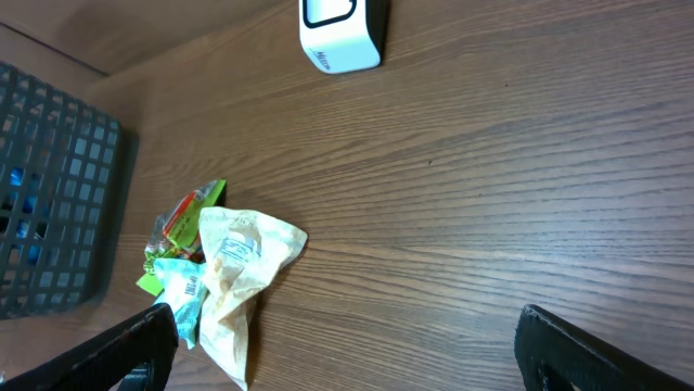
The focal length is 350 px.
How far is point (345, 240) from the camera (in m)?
0.386
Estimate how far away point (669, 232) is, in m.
0.247
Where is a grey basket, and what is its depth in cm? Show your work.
Pixel: (63, 158)
Edge pixels: (65, 93), (65, 310)
Size in pixels = 310 - 93 = 217 px
True size: about 35.6 cm
Depth = focal length * true size / size in pixels = 350 * 35.6 / 217 = 57.4 cm
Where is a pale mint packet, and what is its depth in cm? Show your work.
Pixel: (179, 273)
Edge pixels: (179, 259), (181, 338)
Size in pixels = sqrt((181 - 179)^2 + (338 - 259)^2) = 79 px
True size: about 9.5 cm
Depth = focal length * true size / size in pixels = 350 * 9.5 / 79 = 42.1 cm
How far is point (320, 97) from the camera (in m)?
0.458
